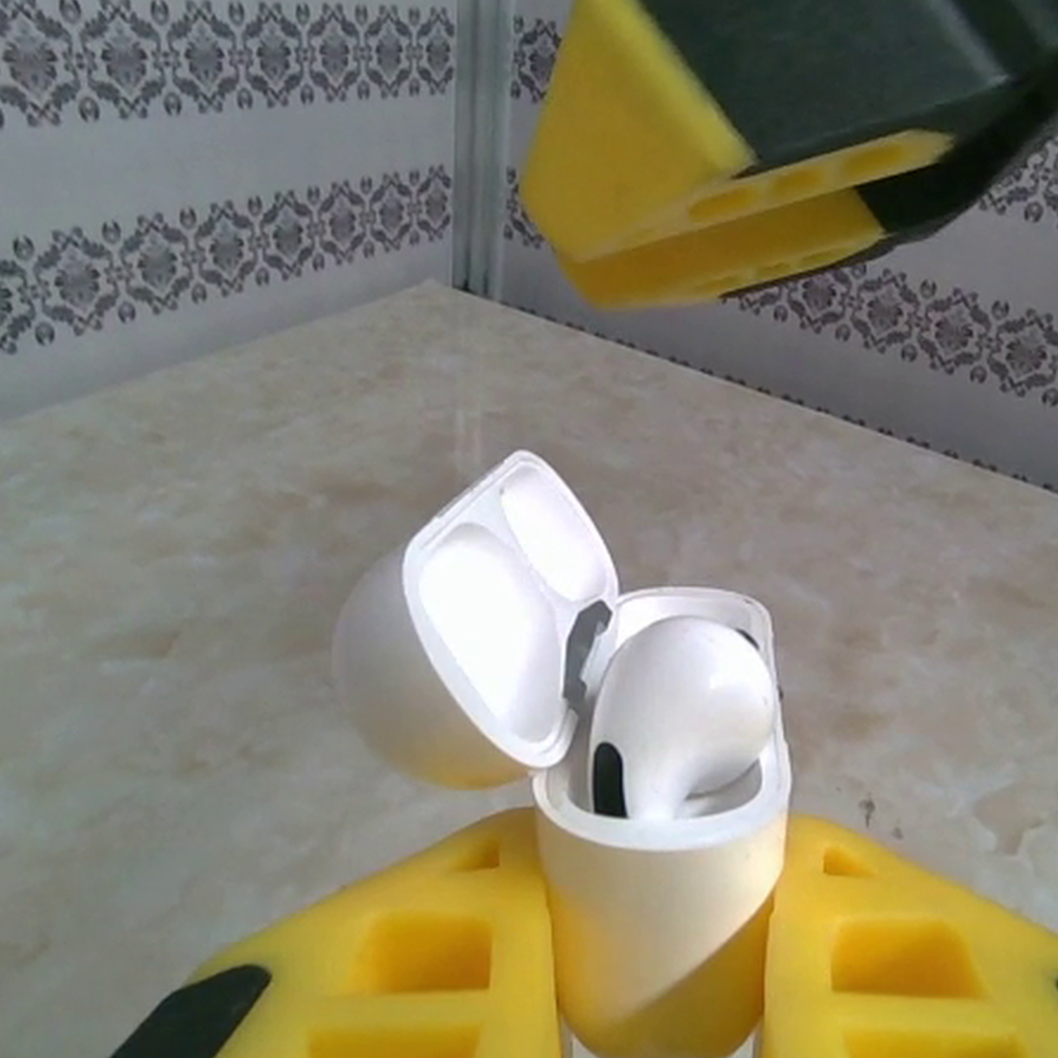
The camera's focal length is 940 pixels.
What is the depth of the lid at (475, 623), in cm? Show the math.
True span ≈ 2.0 cm
Edge pixels: (410, 544), (569, 735)
Span in the image = √((569 − 410)² + (735 − 544)²) = 249 px
Depth = focal length × true span / span in the image = 940 × 2.0 / 249 = 7.6 cm
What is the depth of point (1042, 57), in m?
0.12
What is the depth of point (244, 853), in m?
0.35
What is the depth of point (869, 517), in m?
0.63
